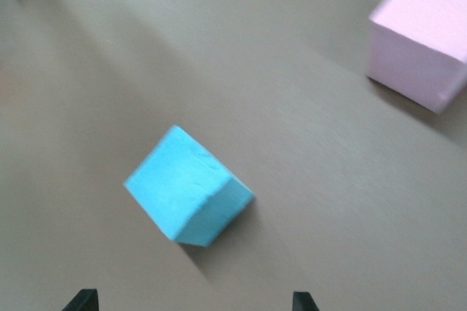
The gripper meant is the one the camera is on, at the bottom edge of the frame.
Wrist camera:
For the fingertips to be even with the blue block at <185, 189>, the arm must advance three inches.
